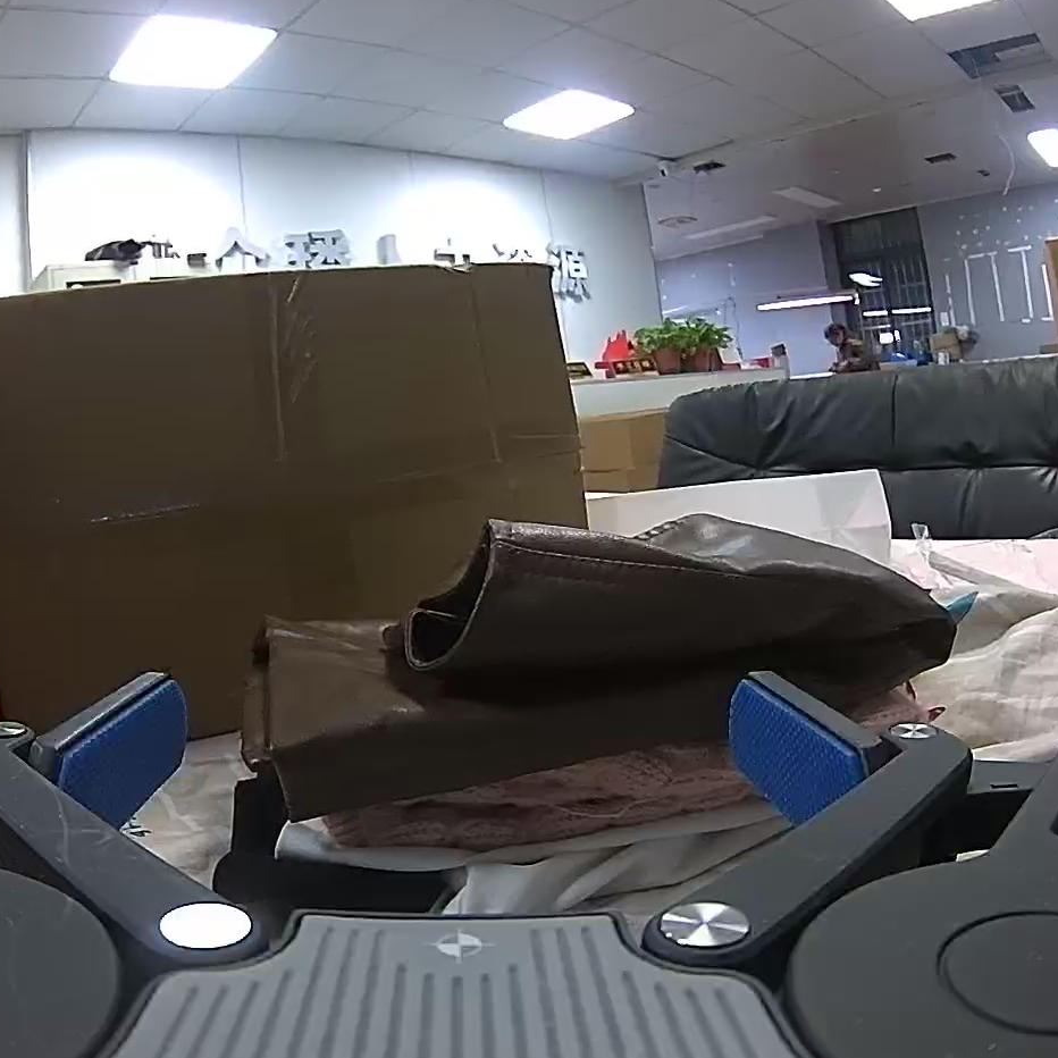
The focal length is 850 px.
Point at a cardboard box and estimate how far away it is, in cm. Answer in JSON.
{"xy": [182, 462], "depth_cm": 47.7}
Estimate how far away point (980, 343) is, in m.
5.339
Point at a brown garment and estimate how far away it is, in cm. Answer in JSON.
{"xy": [572, 646], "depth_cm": 24.8}
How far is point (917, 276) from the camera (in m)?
5.618
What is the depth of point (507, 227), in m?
5.275
